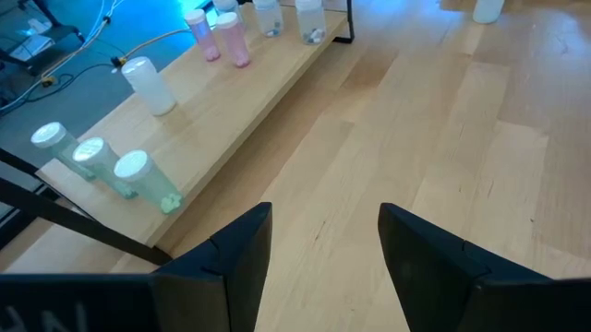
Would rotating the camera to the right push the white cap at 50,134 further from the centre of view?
Yes.

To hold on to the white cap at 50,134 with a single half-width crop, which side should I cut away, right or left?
Right.

